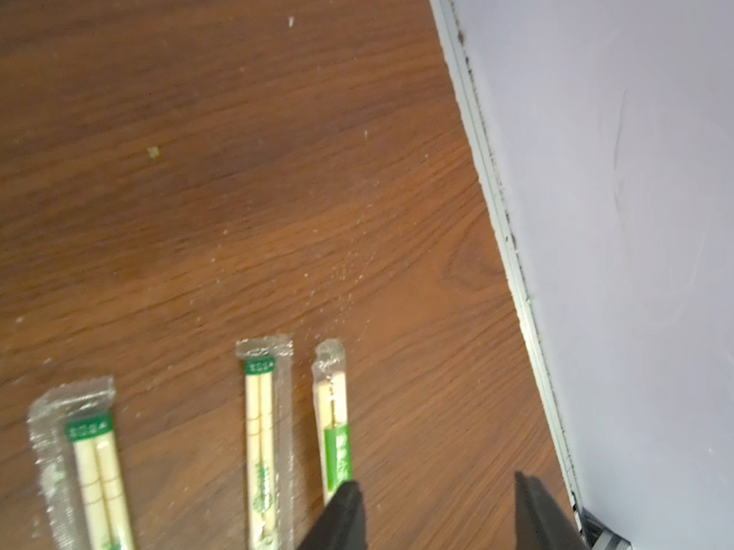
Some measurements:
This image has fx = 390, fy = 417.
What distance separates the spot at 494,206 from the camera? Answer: 29.4 cm
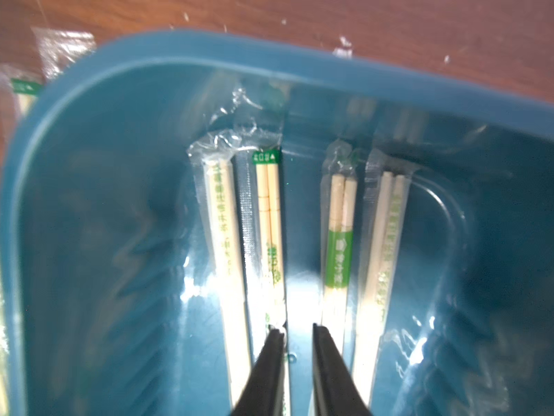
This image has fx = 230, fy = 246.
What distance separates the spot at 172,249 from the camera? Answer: 12.2 cm
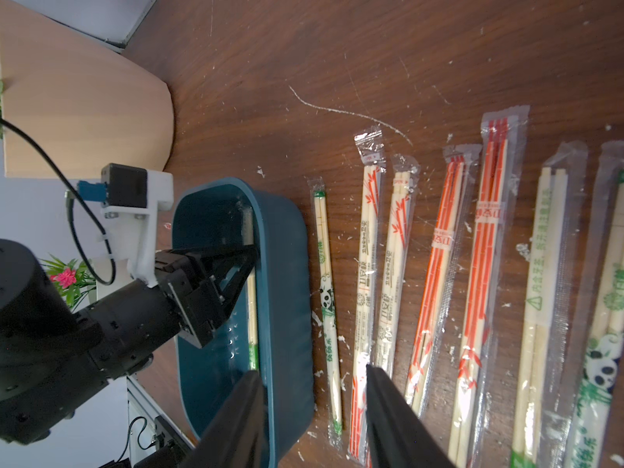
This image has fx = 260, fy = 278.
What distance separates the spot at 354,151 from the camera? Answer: 22.3 cm
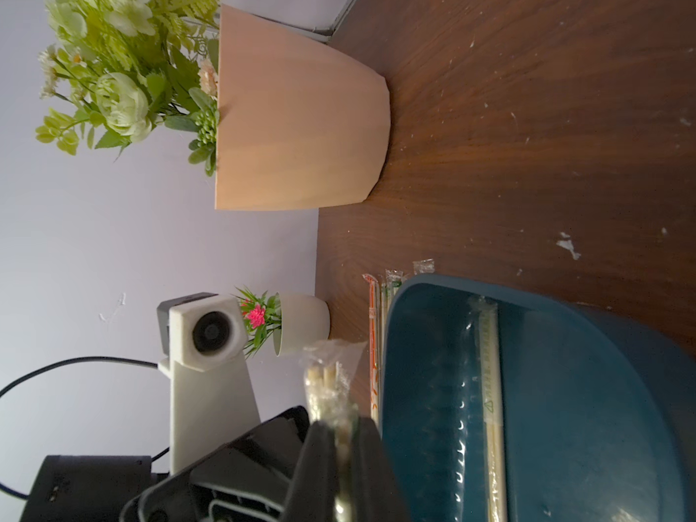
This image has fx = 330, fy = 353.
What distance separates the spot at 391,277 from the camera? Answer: 38.5 cm
